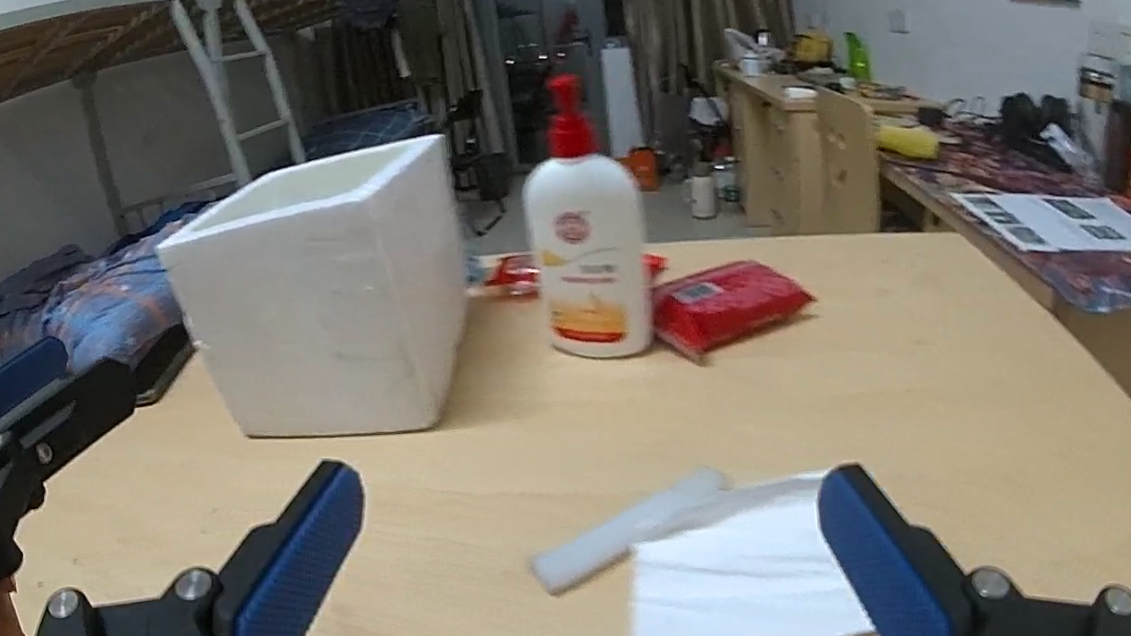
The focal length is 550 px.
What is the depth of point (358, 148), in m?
2.977
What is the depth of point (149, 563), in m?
0.235
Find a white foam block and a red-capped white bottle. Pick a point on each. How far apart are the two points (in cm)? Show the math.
White foam block: at (317, 286), depth ≈ 29.0 cm
Red-capped white bottle: at (580, 198), depth ≈ 34.2 cm
Offset across the image ≈ 16.2 cm
Depth offset = 34.2 − 29.0 = 5.2 cm
Distance = √(offset across the image² + depth offset²) = √(16.2² + 5.2²) = 17.0 cm
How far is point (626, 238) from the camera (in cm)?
35.2
